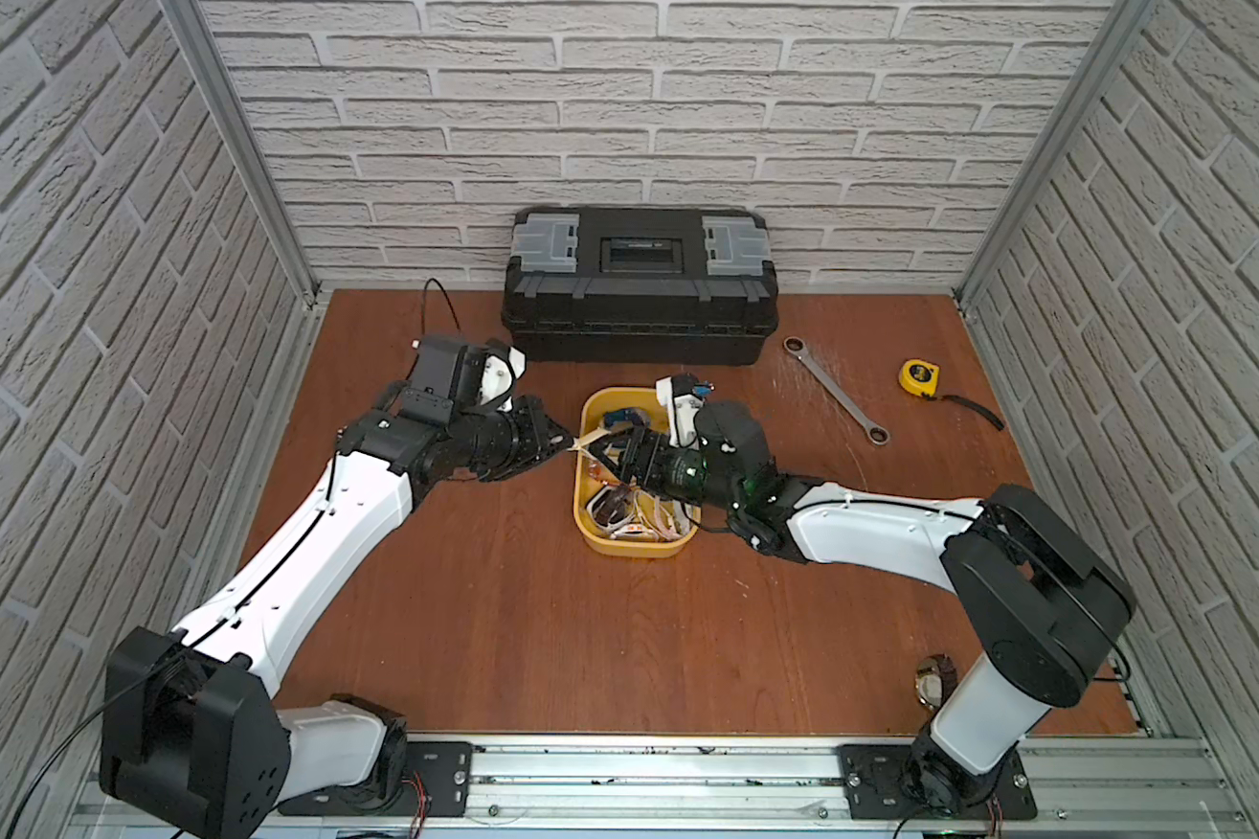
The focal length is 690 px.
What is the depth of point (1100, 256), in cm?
94.8
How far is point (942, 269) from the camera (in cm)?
124.9
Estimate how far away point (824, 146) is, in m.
1.062
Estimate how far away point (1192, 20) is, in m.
0.803
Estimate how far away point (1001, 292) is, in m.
1.182
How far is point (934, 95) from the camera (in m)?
0.989
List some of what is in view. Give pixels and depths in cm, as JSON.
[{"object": "silver wrench", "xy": [795, 345], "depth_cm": 114.7}, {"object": "yellow tape measure", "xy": [921, 376], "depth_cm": 108.8}, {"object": "black plastic toolbox", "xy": [612, 284], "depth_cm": 99.6}]
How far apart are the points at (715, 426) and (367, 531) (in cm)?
34.9
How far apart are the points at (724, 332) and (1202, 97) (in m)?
0.615
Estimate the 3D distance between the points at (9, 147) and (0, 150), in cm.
1.3
